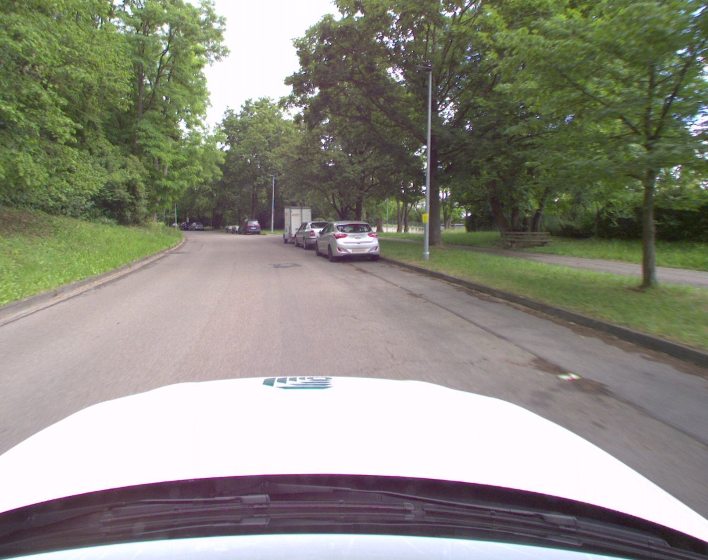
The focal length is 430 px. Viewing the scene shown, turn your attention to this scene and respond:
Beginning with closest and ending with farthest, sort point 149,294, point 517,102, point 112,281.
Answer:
point 149,294, point 517,102, point 112,281

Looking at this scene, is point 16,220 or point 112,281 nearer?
point 112,281

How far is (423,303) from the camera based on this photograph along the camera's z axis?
8046mm

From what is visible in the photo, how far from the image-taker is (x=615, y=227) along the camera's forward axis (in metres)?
23.0

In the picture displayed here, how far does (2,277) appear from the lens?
6.94 metres

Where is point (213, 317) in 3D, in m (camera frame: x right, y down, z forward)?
(-2.34, 0.60, 6.89)

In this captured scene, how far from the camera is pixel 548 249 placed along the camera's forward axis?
2114 cm

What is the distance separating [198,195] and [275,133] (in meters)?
24.9

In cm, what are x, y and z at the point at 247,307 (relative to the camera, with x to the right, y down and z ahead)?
(-193, 48, 746)

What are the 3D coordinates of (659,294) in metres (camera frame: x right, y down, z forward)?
(4.97, 0.15, 8.05)

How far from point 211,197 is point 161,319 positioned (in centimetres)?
7035

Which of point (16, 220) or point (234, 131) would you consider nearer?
point (16, 220)

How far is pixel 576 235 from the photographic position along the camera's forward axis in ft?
86.3

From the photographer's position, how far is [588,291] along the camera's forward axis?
27.0 ft

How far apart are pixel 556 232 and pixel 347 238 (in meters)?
18.2

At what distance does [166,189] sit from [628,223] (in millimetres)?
24592

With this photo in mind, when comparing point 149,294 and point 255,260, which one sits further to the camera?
point 255,260

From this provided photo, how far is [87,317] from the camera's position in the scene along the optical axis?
648 cm

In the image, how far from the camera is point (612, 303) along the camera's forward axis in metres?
7.11

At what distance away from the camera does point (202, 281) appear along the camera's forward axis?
10379mm

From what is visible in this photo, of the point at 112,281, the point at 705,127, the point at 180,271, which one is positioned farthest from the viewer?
the point at 180,271

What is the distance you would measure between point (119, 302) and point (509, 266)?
9.71 m

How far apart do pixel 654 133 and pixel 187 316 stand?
8744 mm
